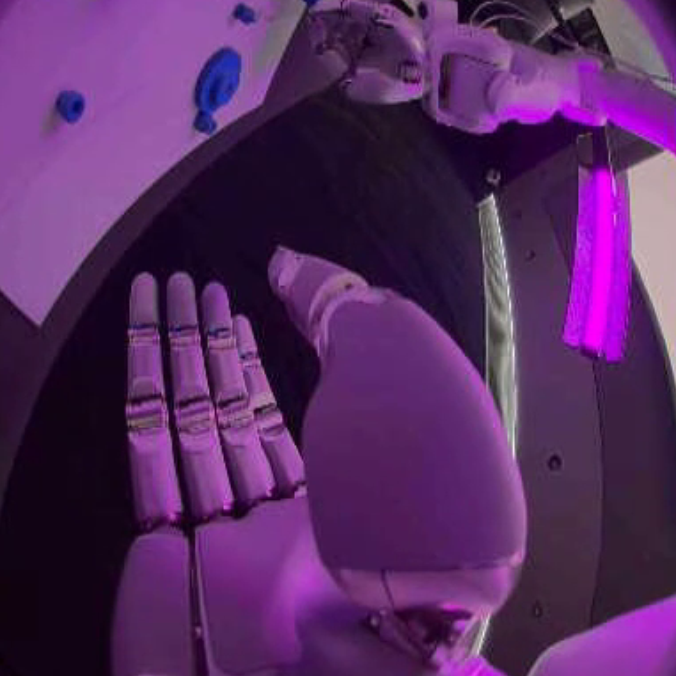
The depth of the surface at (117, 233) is 0.19 m.
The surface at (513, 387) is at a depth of 1.52 m.
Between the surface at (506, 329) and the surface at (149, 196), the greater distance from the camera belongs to the surface at (506, 329).
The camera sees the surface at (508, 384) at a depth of 1.57 m.
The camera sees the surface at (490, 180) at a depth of 2.37 m.
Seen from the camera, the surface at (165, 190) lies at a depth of 0.24 m.
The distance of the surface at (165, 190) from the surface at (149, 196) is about 0.03 m.
